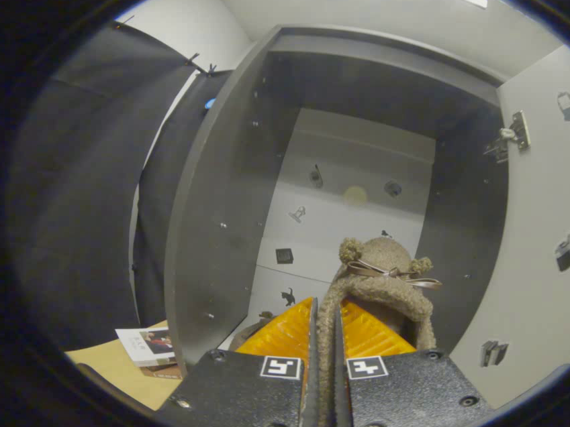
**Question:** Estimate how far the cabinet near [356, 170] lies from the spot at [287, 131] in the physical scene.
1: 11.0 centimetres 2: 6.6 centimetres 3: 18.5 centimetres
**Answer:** 3: 18.5 centimetres

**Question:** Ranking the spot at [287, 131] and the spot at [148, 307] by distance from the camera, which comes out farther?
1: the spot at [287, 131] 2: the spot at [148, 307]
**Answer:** 2: the spot at [148, 307]

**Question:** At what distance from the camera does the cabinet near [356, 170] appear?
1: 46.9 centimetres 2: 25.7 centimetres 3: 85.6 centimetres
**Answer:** 1: 46.9 centimetres

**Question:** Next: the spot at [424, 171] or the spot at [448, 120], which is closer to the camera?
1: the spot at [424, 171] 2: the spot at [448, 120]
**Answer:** 2: the spot at [448, 120]

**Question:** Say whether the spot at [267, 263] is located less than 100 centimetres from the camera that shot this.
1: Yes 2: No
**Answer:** 1: Yes

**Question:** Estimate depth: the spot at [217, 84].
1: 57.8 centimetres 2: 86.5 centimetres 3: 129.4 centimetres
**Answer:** 2: 86.5 centimetres

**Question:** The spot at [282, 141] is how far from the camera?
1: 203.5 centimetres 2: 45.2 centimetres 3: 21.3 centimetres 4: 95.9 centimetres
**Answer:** 2: 45.2 centimetres

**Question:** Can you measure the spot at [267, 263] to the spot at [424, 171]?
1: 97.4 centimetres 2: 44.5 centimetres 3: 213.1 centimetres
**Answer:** 2: 44.5 centimetres

